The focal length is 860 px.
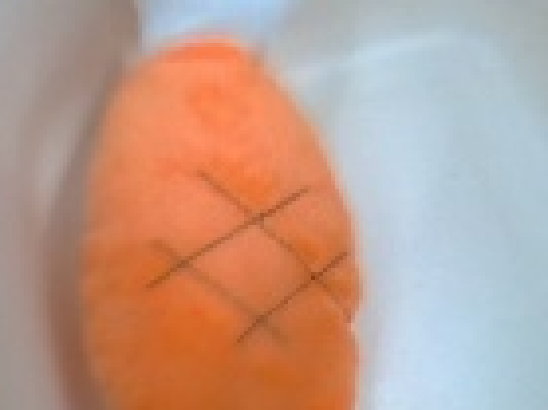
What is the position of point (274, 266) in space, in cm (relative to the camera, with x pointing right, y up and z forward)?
(0.0, -1.5, 21.2)

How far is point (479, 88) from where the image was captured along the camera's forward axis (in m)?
0.29

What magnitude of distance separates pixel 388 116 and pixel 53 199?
11.1 cm

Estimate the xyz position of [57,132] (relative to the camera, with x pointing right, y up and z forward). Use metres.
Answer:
(-0.064, 0.021, 0.252)

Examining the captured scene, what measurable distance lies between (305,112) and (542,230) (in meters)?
0.08

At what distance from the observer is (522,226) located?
0.27m

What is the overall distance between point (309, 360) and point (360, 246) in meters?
0.07

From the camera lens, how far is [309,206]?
0.22 m

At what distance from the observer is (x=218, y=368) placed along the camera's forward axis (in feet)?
0.67

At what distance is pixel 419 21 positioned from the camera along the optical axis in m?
0.29

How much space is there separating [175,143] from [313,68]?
7.9 centimetres

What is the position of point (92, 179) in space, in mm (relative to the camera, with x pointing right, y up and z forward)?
(-50, 7, 232)

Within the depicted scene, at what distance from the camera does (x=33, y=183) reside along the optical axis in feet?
0.79

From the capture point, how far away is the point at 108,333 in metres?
0.21

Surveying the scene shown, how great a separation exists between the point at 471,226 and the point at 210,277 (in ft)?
0.32

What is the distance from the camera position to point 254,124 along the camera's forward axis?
0.23m

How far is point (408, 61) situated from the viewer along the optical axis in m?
0.29
